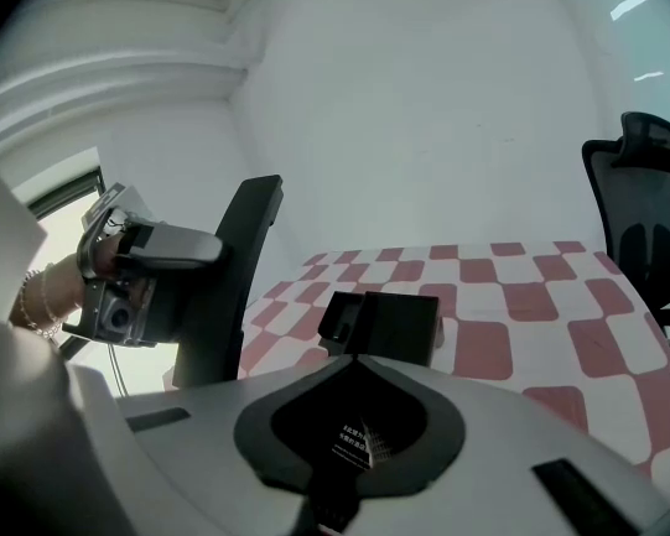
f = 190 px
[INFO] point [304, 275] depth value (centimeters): 56
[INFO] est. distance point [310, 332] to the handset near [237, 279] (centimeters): 22
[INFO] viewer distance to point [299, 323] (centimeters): 36
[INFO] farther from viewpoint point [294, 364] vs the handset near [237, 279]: point [294, 364]
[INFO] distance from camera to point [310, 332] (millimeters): 322
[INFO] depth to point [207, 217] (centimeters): 117
